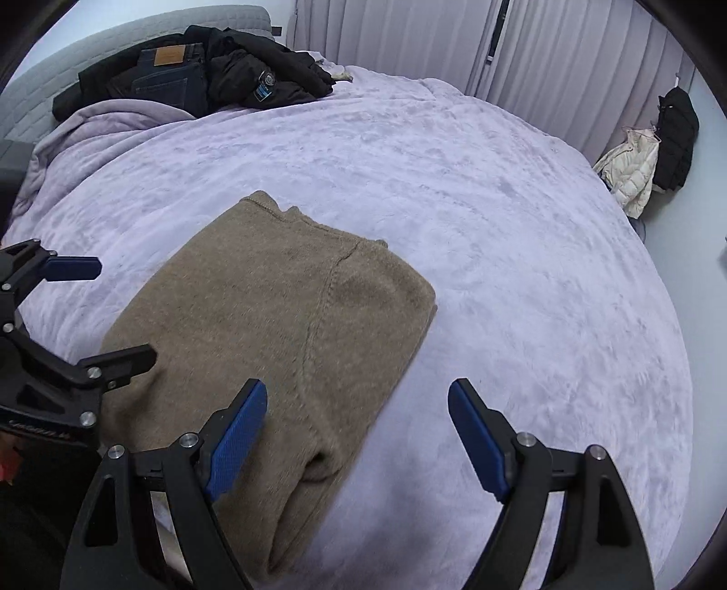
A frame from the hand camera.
Of the two, the spot at pixel 537,406 and the spot at pixel 312,237, which one is farther back?
Answer:
spot at pixel 312,237
I need to know if the spot at pixel 489,245 is closer than 0.2 m to the camera. Return a boolean.
Answer:
False
Give the depth of the spot at pixel 550,428 relative to the camera. Give it in metres.
Answer:
0.18
I'd like the distance from the camera to the spot at pixel 562,182. Give it in metres.
Answer:
0.52
Of the two, the spot at pixel 266,489 and the spot at pixel 460,131, which one is farther back?
Answer:
spot at pixel 460,131
Find the real distance, not the image one, between the spot at pixel 489,245 and the spot at pixel 312,237. Give it in metres.
Answer:
0.22
